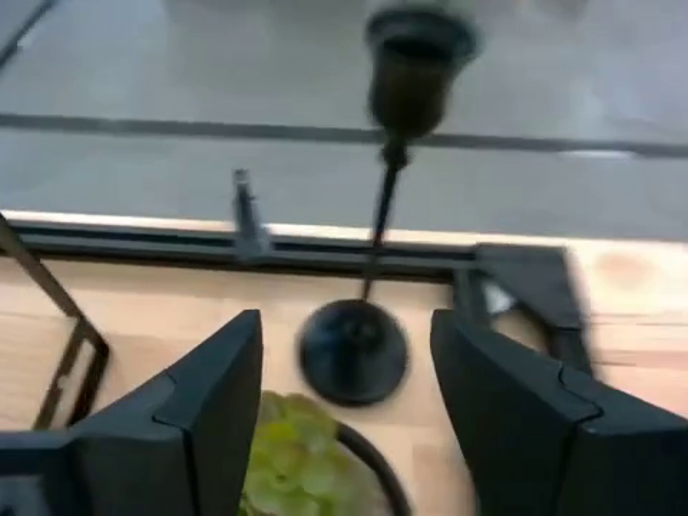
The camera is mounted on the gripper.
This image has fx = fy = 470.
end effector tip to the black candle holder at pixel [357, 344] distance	0.17m.
